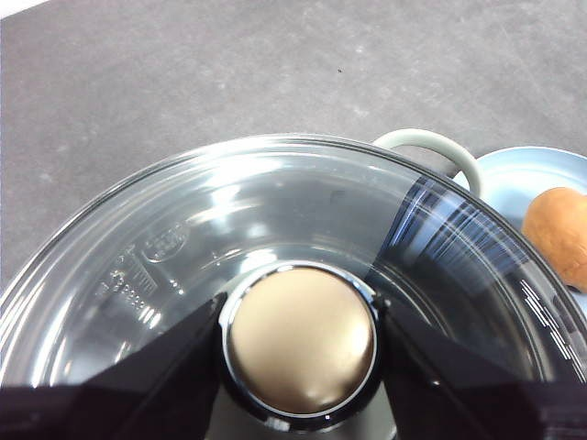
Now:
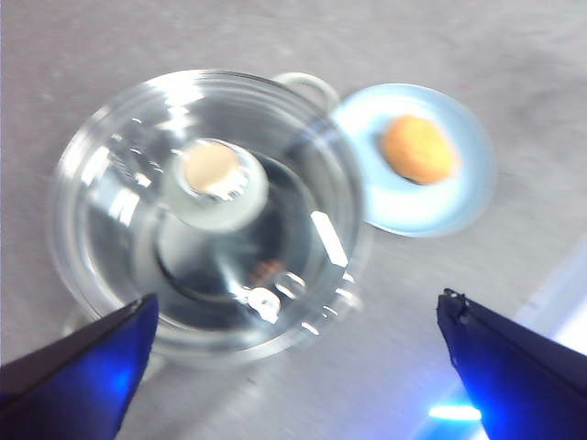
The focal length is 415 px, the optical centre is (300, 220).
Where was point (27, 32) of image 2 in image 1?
[33, 98]
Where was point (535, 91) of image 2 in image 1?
out of view
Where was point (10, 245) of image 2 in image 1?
out of view
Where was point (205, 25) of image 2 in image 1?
[256, 84]
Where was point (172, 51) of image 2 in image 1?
[214, 117]
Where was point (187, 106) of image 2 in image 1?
[240, 187]
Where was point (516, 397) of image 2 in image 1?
on the gripper
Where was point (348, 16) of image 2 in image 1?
[438, 68]
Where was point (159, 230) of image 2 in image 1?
hidden
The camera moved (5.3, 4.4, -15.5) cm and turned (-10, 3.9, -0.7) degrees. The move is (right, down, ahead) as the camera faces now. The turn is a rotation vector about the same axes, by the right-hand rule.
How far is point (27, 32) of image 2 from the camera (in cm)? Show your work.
Match in image 1: (33, 98)
Lens distortion: small
With the camera's turn undone = (33, 98) rotated by (10, -3.9, 0.7) degrees = (-29, 1)
Disparity in x = -29 - 27 = -56 px
Pixels from centre = -29 - 300 = -329 px
Depth = (focal length * move right - pixels from centre * move ahead) / disparity = (415 * 5.3 - (-329) * (-15.5)) / (-56) = (2199.5 - 5099.5) / (-56) = -2900 / (-56) = 51.8 cm
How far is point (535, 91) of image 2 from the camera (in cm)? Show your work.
Match in image 1: out of view, so can't triangulate
Depth by eye ~ 56.8 cm
